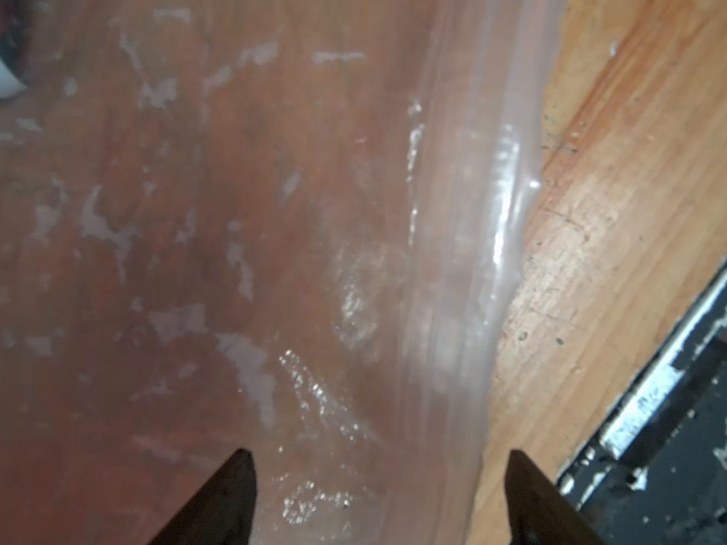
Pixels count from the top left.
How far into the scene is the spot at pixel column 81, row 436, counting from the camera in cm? About 14.4 cm.
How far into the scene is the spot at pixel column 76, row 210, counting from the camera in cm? About 13.8 cm.
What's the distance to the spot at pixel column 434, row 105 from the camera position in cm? About 12.1 cm.
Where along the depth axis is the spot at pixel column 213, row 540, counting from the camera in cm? About 6.7 cm.
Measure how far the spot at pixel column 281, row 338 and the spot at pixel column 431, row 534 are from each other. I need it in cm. About 8.9 cm.
